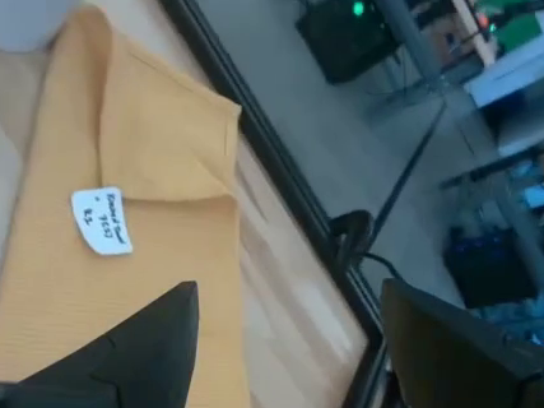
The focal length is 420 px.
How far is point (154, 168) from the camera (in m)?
0.325
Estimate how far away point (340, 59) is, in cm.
268.4
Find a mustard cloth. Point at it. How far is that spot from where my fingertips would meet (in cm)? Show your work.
Where the fingertips would meet: pixel (292, 294), depth ≈ 10.9 cm
Mustard cloth: pixel (97, 247), depth ≈ 27.9 cm
Forward = object depth - fingertip depth = 27.9 - 10.9 = 17.0 cm
Right of the fingertips ≈ -11.4 cm
Down from the fingertips ≈ -0.2 cm
Straight-line distance = sqrt(forward^2 + right^2 + down^2) = sqrt(17.0^2 + (-11.4)^2 + (-0.2)^2) = 20.5 cm
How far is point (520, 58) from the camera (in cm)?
449.7
